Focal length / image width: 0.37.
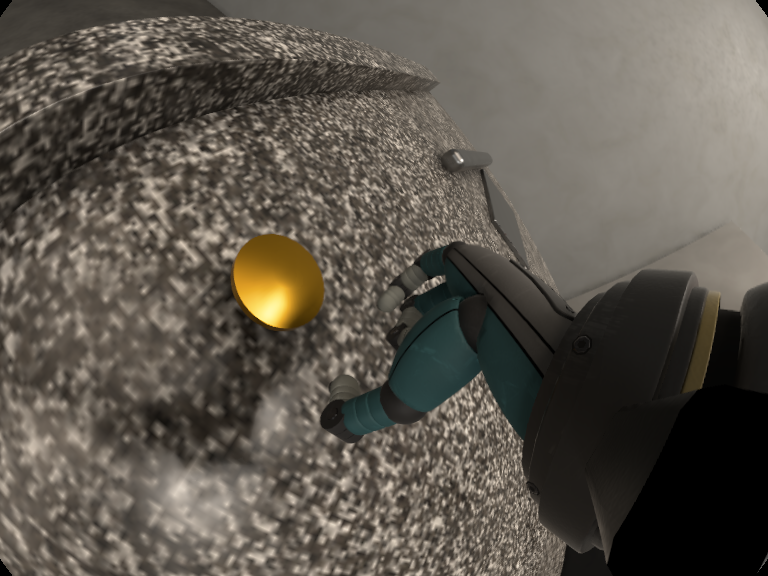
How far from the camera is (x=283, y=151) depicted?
0.24m

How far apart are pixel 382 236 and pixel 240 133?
180mm

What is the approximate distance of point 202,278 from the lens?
5.89 inches

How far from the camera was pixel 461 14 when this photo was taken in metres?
1.20

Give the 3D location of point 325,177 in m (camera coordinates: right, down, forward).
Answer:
(-0.060, -0.113, 0.270)

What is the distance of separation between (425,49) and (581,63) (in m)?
1.08

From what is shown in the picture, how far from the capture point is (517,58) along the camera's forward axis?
128.8cm

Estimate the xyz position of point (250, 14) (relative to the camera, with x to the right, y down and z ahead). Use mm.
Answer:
(-1185, -2428, 1465)

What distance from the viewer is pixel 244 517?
108mm

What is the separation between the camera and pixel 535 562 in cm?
28.8

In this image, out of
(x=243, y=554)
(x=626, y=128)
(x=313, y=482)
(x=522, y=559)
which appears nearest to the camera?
(x=243, y=554)

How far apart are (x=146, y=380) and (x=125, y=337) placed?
2.5 centimetres

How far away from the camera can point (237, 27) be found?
16.3 cm

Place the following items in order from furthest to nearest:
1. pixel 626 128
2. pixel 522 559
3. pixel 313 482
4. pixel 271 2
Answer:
1. pixel 271 2
2. pixel 626 128
3. pixel 522 559
4. pixel 313 482

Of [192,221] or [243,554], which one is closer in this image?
[243,554]

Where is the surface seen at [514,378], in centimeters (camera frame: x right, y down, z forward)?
(2.9, 2.0, 5.7)

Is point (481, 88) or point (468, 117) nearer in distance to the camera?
point (481, 88)

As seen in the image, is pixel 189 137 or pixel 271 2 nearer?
pixel 189 137

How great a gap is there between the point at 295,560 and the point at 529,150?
2220 mm

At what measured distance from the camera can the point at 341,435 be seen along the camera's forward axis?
9.9cm

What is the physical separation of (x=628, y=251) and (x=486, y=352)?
2.67m

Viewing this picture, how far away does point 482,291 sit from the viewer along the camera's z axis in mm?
80

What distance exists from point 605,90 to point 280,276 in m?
2.28
